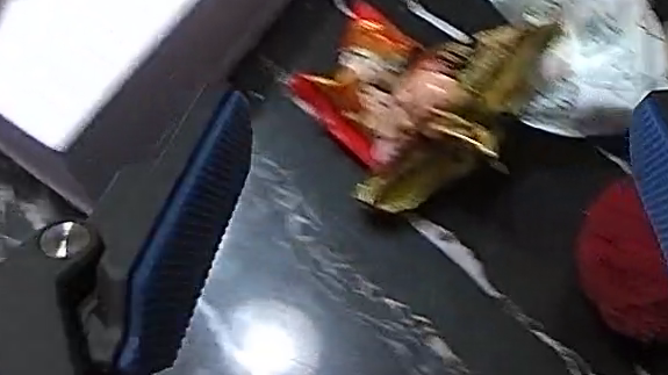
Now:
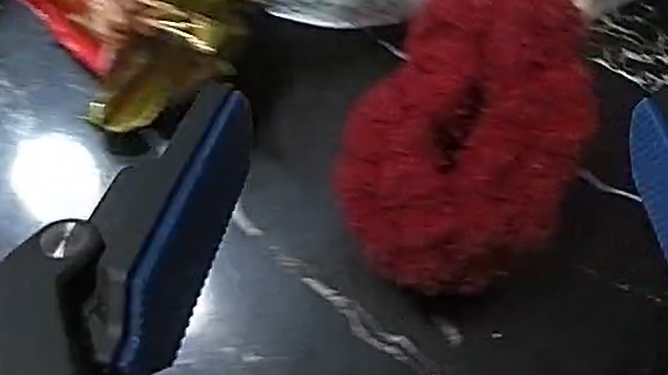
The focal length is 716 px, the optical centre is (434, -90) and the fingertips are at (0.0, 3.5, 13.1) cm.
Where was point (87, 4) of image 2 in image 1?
[363, 105]
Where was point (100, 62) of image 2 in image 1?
[374, 154]
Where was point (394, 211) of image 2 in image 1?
[626, 278]
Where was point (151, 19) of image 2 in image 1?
[441, 126]
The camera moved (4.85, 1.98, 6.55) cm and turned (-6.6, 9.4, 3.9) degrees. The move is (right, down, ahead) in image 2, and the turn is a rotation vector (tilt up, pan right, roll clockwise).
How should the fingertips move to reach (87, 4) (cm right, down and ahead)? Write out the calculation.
Same point in image 1: (363, 105)
Lens distortion: too large to triangulate
Estimated depth ≈ 23.4 cm
Right of the camera ≈ -12.4 cm
Down from the camera ≈ 3.4 cm
From the fingertips = (right, down, depth) - fingertips = (-12.4, 3.4, 23.4) - (0.0, 3.5, 13.1) = (-12.4, -0.1, 10.3) cm
If I closed now, would that point be between the fingertips? no
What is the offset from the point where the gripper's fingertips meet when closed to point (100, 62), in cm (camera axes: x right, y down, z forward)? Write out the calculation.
Same point in image 1: (374, 154)
Lens distortion: too large to triangulate
Estimated depth ≈ 23.2 cm
Right of the camera ≈ -11.9 cm
Down from the camera ≈ 5.4 cm
From the fingertips = (right, down, depth) - fingertips = (-11.9, 5.4, 23.2) - (0.0, 3.5, 13.1) = (-11.9, 1.9, 10.1) cm
If I closed now, would that point be between the fingertips? no
